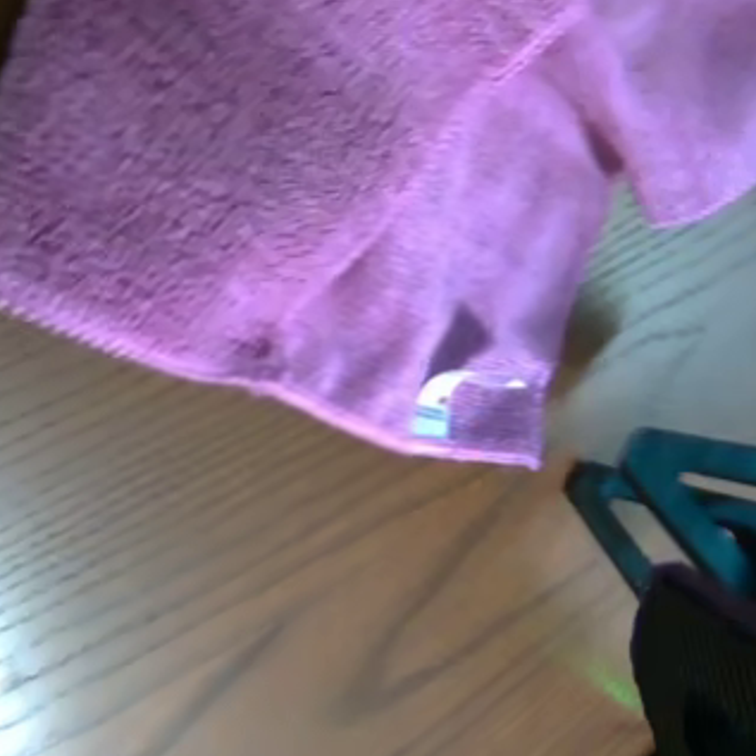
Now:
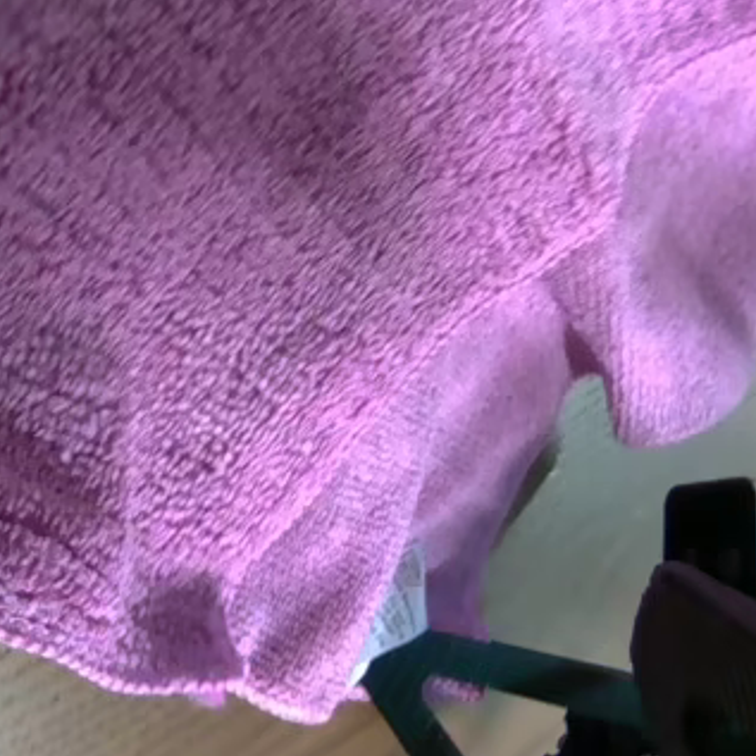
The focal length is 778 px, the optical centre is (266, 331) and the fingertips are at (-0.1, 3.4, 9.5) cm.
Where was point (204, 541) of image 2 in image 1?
[276, 288]
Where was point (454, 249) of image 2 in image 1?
[455, 49]
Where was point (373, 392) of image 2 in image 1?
[411, 171]
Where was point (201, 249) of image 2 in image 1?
[273, 69]
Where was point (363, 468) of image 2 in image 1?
[406, 239]
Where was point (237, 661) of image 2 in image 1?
[299, 379]
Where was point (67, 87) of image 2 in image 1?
out of view
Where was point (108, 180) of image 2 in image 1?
[192, 13]
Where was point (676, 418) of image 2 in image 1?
[692, 194]
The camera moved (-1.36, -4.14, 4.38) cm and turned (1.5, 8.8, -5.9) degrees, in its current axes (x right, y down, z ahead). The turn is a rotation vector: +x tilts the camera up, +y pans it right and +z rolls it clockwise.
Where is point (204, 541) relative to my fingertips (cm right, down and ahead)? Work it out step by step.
Same point in image 1: (276, 288)
Lens distortion: small
Corrected for the turn = (276, 288) rotated by (-1.5, -8.8, 5.9) degrees = (159, 303)
Disparity in y = 303 - 541 = -238 px
Pixels from centre = 303 - 331 = -28 px
Depth = (focal length * move down - pixels from centre * move ahead) / disparity = (778 * (-4.14) - (-28) * 4.38) / (-238) = (-3220.92 - (-122.64)) / (-238) = -3098.28 / (-238) = 13.0 cm
Right of the camera = (x - centre x) * depth / focal length = (204 - 266) * 13.0 / 778 = -1.0 cm
Down from the camera = (y - centre y) * depth / focal length = (541 - 331) * 13.0 / 778 = 3.5 cm
Offset = (right, down, depth) - fingertips = (-1.0, 3.5, 13.0) - (-0.1, 3.4, 9.5) = (-0.9, 0.1, 3.5) cm
If I closed now, would that point be between the fingertips? no
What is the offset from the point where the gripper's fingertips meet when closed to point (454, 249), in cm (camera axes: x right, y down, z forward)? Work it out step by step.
Same point in image 1: (455, 49)
Lens distortion: small
Corrected for the turn = (455, 49) rotated by (-1.5, -8.8, 5.9) degrees = (357, 93)
Disparity in y = 93 - 249 = -156 px
Pixels from centre = 93 - 331 = -238 px
Depth = (focal length * move down - pixels from centre * move ahead) / disparity = (778 * (-4.14) - (-238) * 4.38) / (-156) = (-3220.92 - (-1042.44)) / (-156) = -2178.48 / (-156) = 14.0 cm
Right of the camera = (x - centre x) * depth / focal length = (454 - 266) * 14.0 / 778 = 3.4 cm
Down from the camera = (y - centre y) * depth / focal length = (249 - 331) * 14.0 / 778 = -1.5 cm
Offset = (right, down, depth) - fingertips = (3.4, -1.5, 14.0) - (-0.1, 3.4, 9.5) = (3.5, -4.9, 4.5) cm
If I closed now, would that point be between the fingertips? no
